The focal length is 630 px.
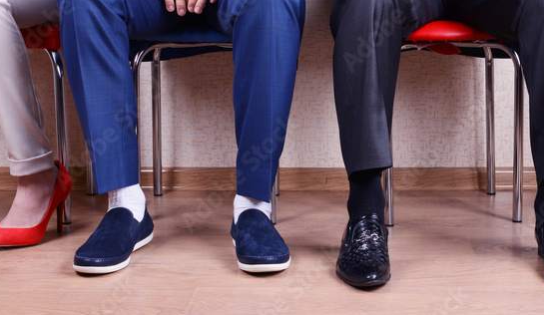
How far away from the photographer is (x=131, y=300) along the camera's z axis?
1.09m

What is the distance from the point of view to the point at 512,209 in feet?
5.17

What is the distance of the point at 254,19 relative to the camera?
3.92 ft

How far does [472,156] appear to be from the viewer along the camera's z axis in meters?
1.86

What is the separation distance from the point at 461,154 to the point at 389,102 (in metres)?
0.73

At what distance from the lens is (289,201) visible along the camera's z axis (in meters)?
1.77

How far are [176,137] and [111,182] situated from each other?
2.29 ft

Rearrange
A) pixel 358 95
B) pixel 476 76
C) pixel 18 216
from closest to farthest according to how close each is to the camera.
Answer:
pixel 358 95
pixel 18 216
pixel 476 76

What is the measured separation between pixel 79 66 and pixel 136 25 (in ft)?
0.48

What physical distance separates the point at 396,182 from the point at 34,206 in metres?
1.00

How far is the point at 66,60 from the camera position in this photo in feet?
4.11

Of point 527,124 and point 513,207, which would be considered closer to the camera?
point 513,207

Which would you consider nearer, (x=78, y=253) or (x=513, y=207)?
(x=78, y=253)

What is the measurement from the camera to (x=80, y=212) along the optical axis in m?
1.70

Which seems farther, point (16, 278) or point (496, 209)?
point (496, 209)

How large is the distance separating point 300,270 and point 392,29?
0.50 meters

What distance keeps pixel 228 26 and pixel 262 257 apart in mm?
472

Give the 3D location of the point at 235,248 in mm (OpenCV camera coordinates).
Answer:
(-74, 189, 1331)

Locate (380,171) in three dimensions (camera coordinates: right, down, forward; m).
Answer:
(0.21, 0.03, 1.18)

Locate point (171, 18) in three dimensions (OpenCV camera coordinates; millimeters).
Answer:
(-215, -301, 1372)

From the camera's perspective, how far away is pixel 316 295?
1.08 metres

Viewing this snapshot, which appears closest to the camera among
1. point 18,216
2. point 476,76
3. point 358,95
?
point 358,95

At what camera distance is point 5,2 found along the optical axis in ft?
4.32
